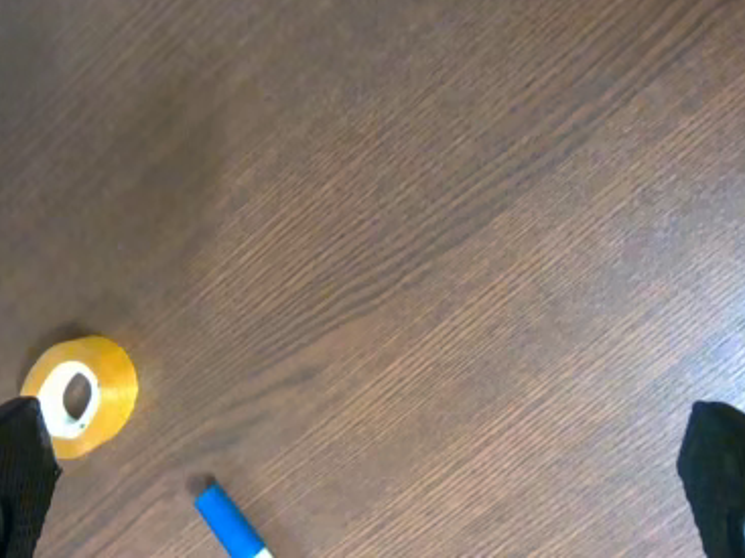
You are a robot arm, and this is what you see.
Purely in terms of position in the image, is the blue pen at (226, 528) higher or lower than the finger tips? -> lower
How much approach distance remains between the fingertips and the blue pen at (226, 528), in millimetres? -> 143 millimetres
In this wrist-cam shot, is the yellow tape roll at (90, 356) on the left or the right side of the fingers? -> left
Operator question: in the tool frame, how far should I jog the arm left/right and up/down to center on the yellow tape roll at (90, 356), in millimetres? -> 139 millimetres left, 136 millimetres down
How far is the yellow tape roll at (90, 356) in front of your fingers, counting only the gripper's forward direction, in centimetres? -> 18.5 centimetres
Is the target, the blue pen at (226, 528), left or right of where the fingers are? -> left
